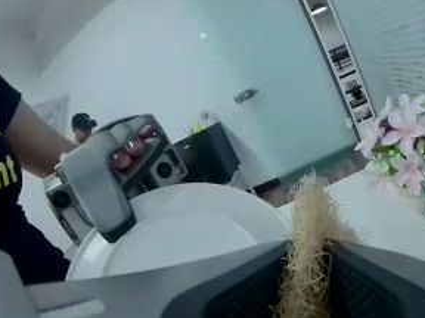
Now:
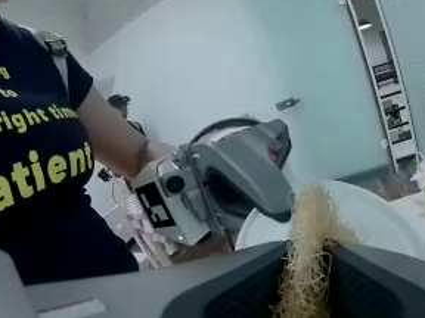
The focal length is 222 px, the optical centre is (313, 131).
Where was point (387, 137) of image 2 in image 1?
[351, 116]
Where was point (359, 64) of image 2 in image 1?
[314, 46]
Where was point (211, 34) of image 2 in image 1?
[159, 35]
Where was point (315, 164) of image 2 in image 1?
[282, 153]
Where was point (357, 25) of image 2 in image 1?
[309, 8]
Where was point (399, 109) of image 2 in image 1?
[359, 87]
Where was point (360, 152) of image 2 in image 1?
[326, 134]
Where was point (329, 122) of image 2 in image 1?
[291, 109]
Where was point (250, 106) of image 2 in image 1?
[207, 103]
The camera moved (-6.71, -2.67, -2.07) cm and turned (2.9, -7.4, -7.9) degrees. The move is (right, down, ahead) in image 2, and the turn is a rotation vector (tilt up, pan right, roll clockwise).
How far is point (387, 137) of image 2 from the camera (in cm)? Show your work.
Match in image 1: (351, 116)
Lens distortion: small
With the camera's turn undone = (351, 116) rotated by (-2.9, 7.4, 7.9) degrees = (382, 134)
Disparity in x = 382 − 387 = -5 px, too small to triangulate
Depth by eye ≈ 210.1 cm
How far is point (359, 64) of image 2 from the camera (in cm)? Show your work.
Match in image 1: (314, 46)
Lens distortion: small
With the camera's turn undone = (314, 46) rotated by (-2.9, 7.4, 7.9) degrees = (353, 61)
Disparity in x = 353 − 359 = -6 px, too small to triangulate
Depth by eye ≈ 196.7 cm
